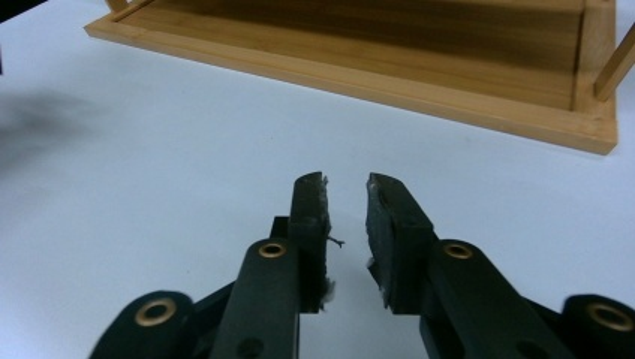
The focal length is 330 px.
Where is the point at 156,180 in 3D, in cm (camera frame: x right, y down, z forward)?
(-10.0, 0.1, 20.2)

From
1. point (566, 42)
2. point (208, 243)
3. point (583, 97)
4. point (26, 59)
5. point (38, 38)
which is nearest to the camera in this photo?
point (208, 243)

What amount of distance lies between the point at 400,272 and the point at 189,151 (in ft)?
0.585

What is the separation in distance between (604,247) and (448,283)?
0.135 m

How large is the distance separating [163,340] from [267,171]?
0.486ft

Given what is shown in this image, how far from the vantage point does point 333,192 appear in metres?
0.181

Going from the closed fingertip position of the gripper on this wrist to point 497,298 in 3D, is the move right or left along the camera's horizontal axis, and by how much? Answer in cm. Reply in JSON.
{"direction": "right", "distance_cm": 2.2}

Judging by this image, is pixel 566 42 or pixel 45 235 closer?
pixel 45 235

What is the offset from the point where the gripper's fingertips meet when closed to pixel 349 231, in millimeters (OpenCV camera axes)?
(8, 20, 52)

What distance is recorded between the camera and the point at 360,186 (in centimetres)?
18.1

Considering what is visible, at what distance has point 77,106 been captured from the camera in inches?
10.42

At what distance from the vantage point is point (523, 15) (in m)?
0.264

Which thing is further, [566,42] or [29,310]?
[566,42]

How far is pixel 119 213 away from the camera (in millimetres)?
189

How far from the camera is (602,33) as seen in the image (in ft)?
0.753

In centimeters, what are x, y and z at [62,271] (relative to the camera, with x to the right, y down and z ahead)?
(-13.3, 4.8, 16.9)

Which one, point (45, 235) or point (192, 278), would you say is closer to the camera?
point (192, 278)

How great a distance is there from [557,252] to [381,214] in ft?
0.371

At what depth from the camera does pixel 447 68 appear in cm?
23.2

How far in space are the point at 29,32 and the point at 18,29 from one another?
24 mm

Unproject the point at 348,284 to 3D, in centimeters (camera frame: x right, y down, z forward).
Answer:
(1.4, 4.8, 14.7)

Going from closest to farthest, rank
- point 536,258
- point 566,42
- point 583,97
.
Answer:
point 536,258 < point 583,97 < point 566,42

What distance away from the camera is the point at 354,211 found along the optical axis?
171mm

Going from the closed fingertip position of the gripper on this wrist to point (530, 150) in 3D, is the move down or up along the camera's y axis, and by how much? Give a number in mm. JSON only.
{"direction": "up", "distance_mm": 23}

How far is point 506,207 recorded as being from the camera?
163 mm

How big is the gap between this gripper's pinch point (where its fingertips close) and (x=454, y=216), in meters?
0.079

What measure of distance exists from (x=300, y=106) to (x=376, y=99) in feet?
0.175
